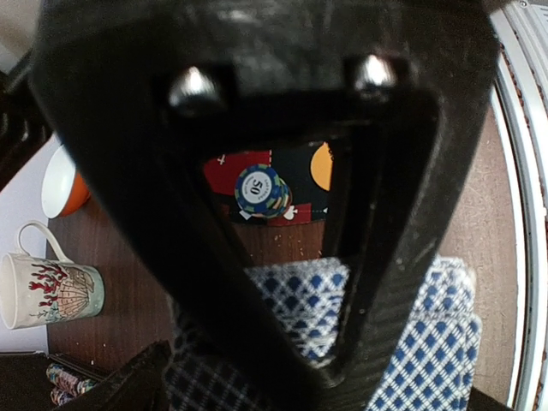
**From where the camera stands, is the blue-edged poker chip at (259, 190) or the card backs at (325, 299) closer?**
The card backs

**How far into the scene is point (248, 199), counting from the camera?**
Approximately 230 millimetres

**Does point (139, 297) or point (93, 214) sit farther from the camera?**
Point (93, 214)

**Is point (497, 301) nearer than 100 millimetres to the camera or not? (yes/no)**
No

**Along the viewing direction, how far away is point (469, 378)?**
Approximately 53 millimetres

